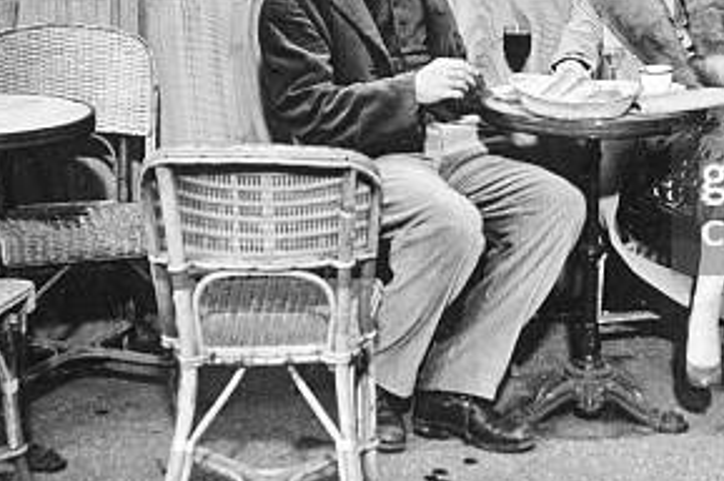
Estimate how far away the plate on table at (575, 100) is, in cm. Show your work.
Opposite edges: (515, 93), (636, 100)
Real size ≈ 30.5 cm
Apparent size = √((636 − 515)² + (100 − 93)²) = 121 px
Focal length ≈ 1660 px
Distance = focal length × real size / apparent size = 1660 × 30.5 / 121 = 418.4 cm
